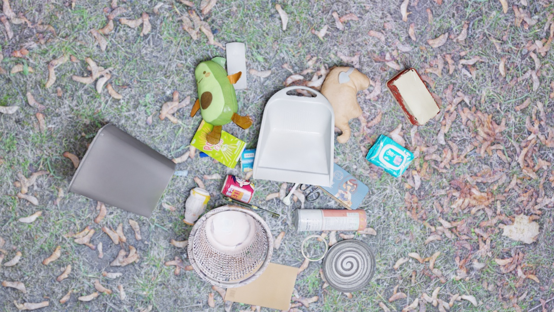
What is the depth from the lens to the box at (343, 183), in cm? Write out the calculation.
Edge pixels: (333, 166), (368, 191)
Actual span parallel to the image plane ≈ 13.2 cm
Span in pixels = √((368 - 333)² + (191 - 166)²) = 43 px
Focal length ≈ 400 px
Depth = focal length × actual span / span in pixels = 400 × 13.2 / 43 = 122.8 cm
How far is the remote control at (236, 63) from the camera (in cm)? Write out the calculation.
Edge pixels: (234, 41), (237, 89)
Actual span parallel to the image plane ≈ 14.2 cm
Span in pixels = √((237 - 234)² + (89 - 41)²) = 48 px
Depth = focal length × actual span / span in pixels = 400 × 14.2 / 48 = 118.3 cm
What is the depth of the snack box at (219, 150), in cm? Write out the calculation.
Edge pixels: (195, 132), (240, 157)
Actual span parallel to the image plane ≈ 14.7 cm
Span in pixels = √((240 - 195)² + (157 - 132)²) = 51 px
Depth = focal length × actual span / span in pixels = 400 × 14.7 / 51 = 115.3 cm
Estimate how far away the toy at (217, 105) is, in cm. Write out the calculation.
Edge pixels: (218, 56), (218, 143)
Actual span parallel to the image plane ≈ 24.4 cm
Span in pixels = 143 - 56 = 87 px
Depth = focal length × actual span / span in pixels = 400 × 24.4 / 87 = 112.2 cm
